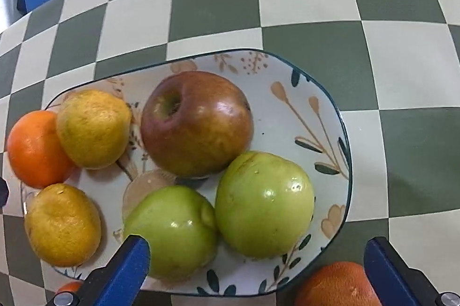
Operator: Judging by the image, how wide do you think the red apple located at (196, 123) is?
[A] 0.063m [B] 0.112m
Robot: A
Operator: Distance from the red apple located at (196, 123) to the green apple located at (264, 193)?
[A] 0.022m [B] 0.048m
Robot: B
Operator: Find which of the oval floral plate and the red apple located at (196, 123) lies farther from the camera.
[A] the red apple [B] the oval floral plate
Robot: B
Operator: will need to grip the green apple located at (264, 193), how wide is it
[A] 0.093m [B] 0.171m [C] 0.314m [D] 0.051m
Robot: D
